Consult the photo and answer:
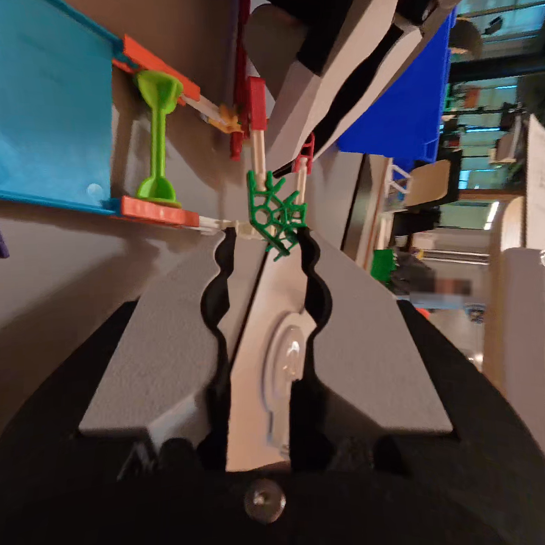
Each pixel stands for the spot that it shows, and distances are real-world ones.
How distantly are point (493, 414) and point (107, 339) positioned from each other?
84 mm

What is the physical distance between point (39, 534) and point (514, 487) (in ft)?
0.232

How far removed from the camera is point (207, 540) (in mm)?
46

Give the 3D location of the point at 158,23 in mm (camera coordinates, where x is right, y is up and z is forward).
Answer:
(-47, 102, 136)

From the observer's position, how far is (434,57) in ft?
0.879

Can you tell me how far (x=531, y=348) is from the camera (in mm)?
203

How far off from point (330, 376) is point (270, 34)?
0.157 m

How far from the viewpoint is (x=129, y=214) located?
0.373 ft

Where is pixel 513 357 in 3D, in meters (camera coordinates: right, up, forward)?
(0.144, -0.050, 0.208)

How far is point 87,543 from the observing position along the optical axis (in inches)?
1.79

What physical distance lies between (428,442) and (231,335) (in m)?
0.171

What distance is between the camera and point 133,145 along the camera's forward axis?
0.133 metres

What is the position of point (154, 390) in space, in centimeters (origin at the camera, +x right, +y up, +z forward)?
(-2.4, -2.4, 7.0)

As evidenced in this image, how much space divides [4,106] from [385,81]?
172mm

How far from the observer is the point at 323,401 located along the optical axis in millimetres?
72

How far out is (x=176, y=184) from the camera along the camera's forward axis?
0.158 meters

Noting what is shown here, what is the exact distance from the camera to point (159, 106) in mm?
126
